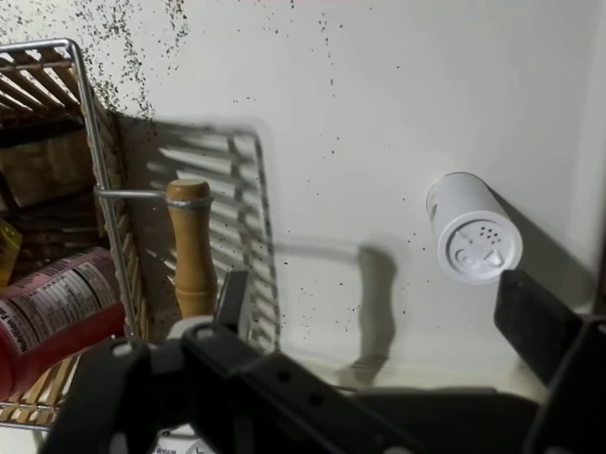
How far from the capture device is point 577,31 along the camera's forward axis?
0.913 ft

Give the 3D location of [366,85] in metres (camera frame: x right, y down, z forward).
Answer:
(0.042, -0.094, 0.310)

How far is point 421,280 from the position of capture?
0.35 m

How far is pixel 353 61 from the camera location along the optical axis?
1.007 feet

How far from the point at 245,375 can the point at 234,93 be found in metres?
0.27

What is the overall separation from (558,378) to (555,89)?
0.25m

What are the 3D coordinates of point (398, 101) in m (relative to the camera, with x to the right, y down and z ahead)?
(0.063, -0.084, 0.310)

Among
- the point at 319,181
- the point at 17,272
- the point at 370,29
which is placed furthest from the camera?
the point at 17,272

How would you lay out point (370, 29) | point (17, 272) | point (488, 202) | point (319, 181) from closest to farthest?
point (488, 202), point (370, 29), point (319, 181), point (17, 272)

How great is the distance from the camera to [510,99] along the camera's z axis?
0.30m

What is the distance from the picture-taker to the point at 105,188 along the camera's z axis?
258 mm

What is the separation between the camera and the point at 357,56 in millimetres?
305

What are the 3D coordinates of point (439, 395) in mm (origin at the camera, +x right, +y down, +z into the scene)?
(28, 35, 97)

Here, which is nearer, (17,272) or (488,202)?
(488,202)

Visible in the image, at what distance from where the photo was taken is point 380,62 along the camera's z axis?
304 mm

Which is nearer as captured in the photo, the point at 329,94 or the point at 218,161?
the point at 329,94

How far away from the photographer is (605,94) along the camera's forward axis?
0.940 ft

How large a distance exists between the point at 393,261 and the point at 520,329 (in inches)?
7.97

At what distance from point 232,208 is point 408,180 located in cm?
13.4

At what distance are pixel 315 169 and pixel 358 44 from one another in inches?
3.48

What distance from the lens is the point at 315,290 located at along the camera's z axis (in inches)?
14.59

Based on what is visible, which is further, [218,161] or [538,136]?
[218,161]

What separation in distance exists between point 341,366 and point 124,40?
0.30m
